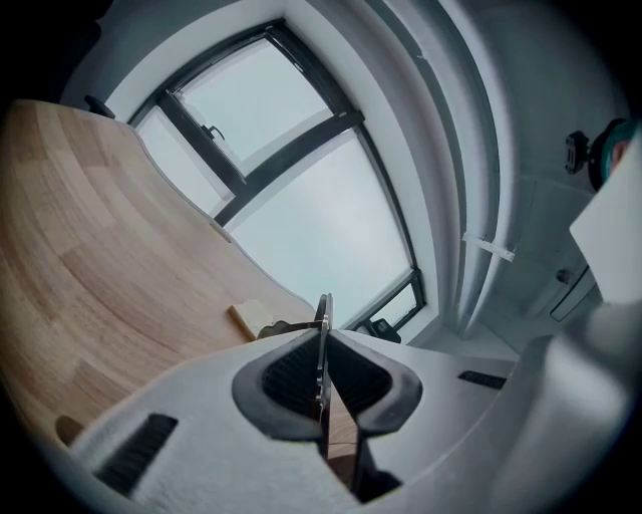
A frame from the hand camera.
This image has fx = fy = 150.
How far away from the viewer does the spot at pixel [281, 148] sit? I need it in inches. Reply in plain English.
The spot at pixel [281, 148] is at a depth of 29.4 inches.

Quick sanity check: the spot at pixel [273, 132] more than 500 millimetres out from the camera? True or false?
True

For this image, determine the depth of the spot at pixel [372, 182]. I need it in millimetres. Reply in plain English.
Along the camera's viewing axis, the spot at pixel [372, 182] is 1092 millimetres out.

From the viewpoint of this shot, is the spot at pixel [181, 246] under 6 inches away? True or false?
False

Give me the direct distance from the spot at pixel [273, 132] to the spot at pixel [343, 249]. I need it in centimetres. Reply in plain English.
Going straight from the spot at pixel [273, 132] to the spot at pixel [343, 249] covers 98.8 centimetres.

